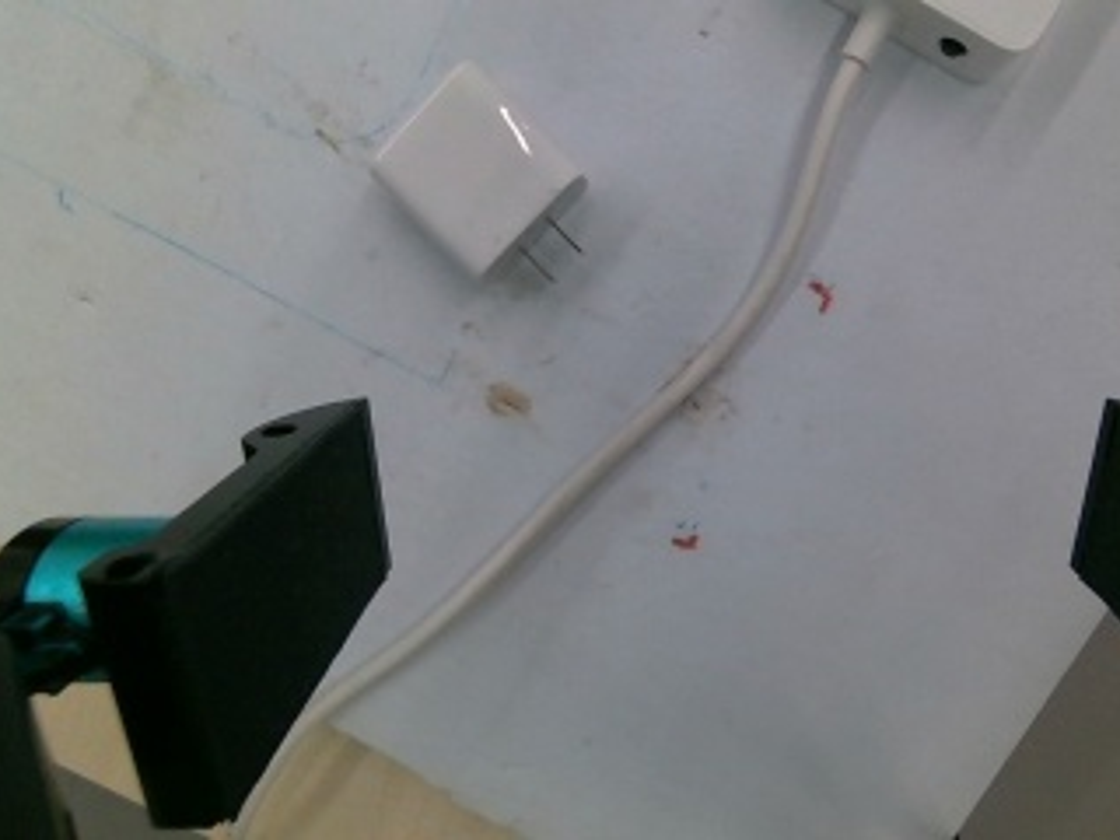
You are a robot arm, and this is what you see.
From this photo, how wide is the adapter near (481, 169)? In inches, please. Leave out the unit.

2.0

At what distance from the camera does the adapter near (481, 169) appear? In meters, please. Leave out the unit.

0.227

